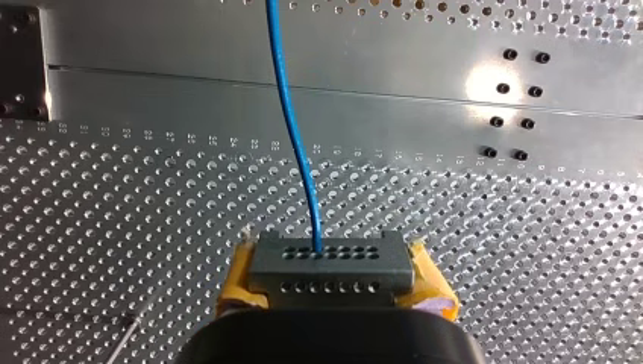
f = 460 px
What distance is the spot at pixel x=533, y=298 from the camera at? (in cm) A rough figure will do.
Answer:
49 cm
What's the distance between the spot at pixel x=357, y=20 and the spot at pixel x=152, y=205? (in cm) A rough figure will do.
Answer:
26 cm
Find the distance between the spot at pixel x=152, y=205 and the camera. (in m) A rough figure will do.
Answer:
0.45 m
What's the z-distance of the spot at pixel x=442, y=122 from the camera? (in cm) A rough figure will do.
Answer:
43 cm
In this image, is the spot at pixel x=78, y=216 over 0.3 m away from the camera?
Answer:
yes
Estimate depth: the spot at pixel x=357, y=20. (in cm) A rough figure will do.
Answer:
40 cm
